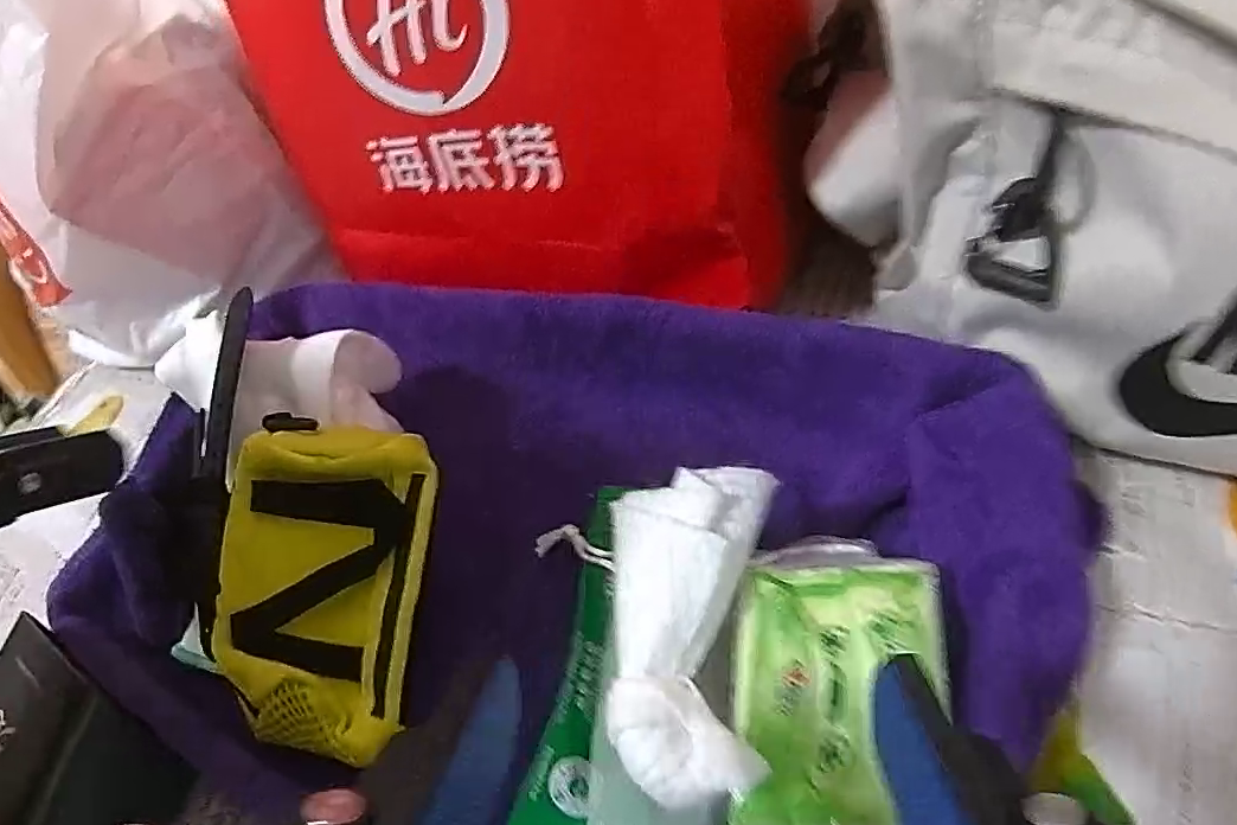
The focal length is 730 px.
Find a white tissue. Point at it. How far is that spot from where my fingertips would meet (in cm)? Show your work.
Where the fingertips would meet: pixel (701, 680), depth: about 12.9 cm
White tissue: pixel (681, 542), depth: about 18.7 cm
Ahead = object depth - fingertip depth = 18.7 - 12.9 = 5.8 cm
Right of the fingertips: about -0.4 cm
Down from the fingertips: about -2.0 cm
Total distance = sqrt(ahead^2 + right^2 + down^2) = sqrt(5.8^2 + (-0.4)^2 + (-2.0)^2) = 6.1 cm
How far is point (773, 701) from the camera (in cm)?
17.1
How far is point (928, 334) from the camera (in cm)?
24.6
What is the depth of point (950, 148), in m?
0.216
